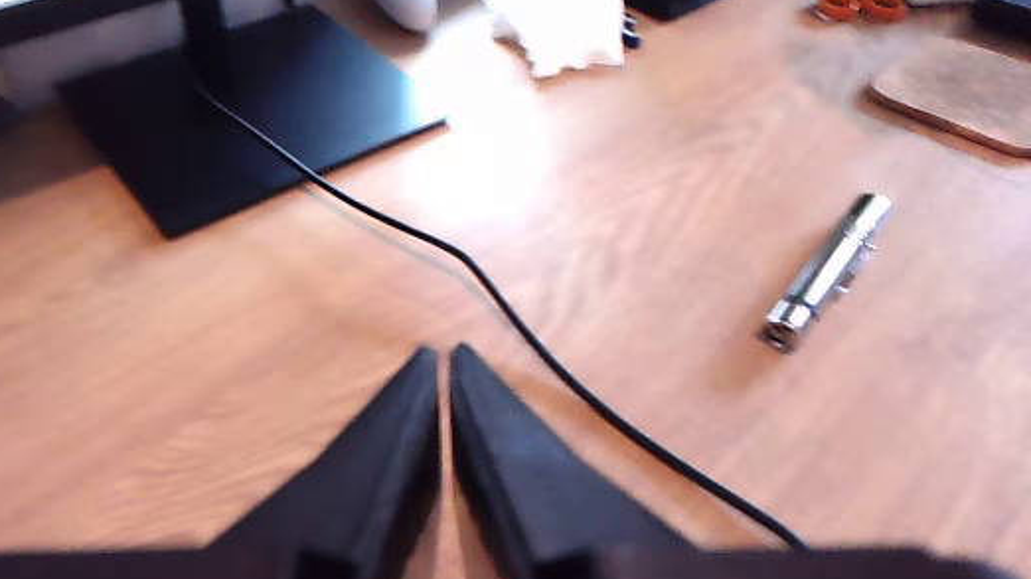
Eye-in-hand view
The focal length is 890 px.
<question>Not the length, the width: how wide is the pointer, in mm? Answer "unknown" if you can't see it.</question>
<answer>I'd estimate 23 mm.</answer>
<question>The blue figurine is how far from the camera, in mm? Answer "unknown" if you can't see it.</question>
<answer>unknown</answer>
